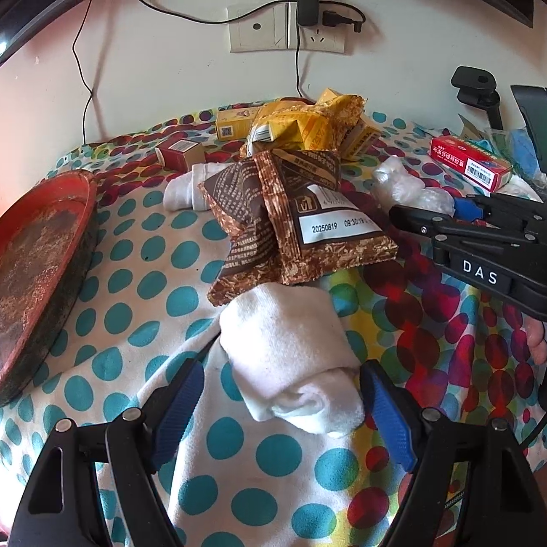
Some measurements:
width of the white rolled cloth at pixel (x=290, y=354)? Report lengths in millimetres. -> 54 mm.
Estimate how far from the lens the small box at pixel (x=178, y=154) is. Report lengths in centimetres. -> 23.7 cm.
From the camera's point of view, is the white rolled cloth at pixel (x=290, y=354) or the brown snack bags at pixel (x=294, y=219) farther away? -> The brown snack bags.
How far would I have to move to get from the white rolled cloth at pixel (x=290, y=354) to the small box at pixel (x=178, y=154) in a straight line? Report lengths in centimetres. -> 24.9 cm.
